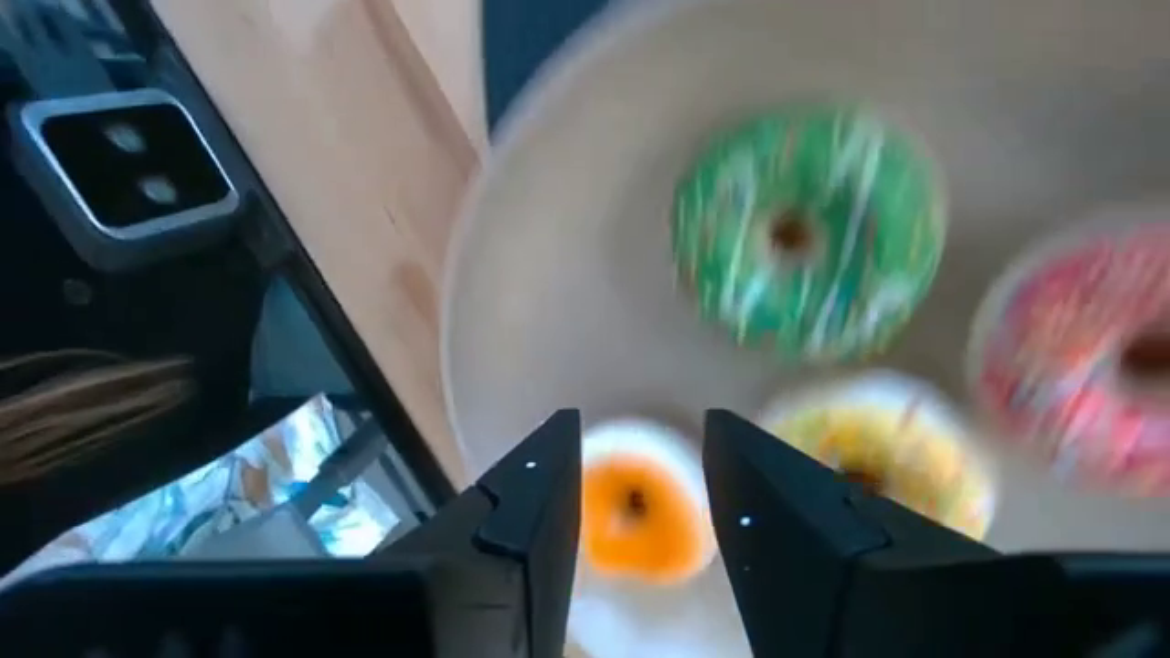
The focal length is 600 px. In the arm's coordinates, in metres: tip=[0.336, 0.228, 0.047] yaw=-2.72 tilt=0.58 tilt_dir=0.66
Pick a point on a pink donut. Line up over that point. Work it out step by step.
Pink donut: pixel (1070, 339)
Spot straight below the gripper: (728, 349)
Gap right in the image ≈ 0.058 m
Gap up in the image ≈ 0.024 m
Image right, in the arm's axes = (cos(yaw), sin(yaw)) = (cos(-2.72), sin(-2.72)) = (-0.912, -0.409)
Image up, in the arm's axes = (-sin(yaw), cos(yaw)) = (0.409, -0.912)
Move = gap right × image right + gap up × image up = 0.058 × (-0.912, -0.409) + 0.024 × (0.409, -0.912) = (-0.043, -0.046) m
Target = tip + move = (0.336, 0.228) + (-0.043, -0.046) = (0.293, 0.182) m
Distance to move = √((-0.043)² + (-0.046)²) = 0.063 m
Lined up already (within 0.02 m)? 0.063 ≥ 0.02, so no
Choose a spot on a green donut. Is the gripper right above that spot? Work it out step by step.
Green donut: pixel (810, 209)
Spot straight below the gripper: (728, 349)
Gap right in the image ≈ 0.016 m
Gap up in the image ≈ 0.039 m
Image right, in the arm's axes = (cos(yaw), sin(yaw)) = (cos(-2.72), sin(-2.72)) = (-0.912, -0.409)
Image up, in the arm's axes = (-sin(yaw), cos(yaw)) = (0.409, -0.912)
Move = gap right × image right + gap up × image up = 0.016 × (-0.912, -0.409) + 0.039 × (0.409, -0.912) = (0.001, -0.042) m
Target = tip + move = (0.336, 0.228) + (0.001, -0.042) = (0.337, 0.186) m
Distance to move = √(0.001² + (-0.042)²) = 0.042 m
Lined up (within 0.02 m)? 0.042 ≥ 0.02, so no
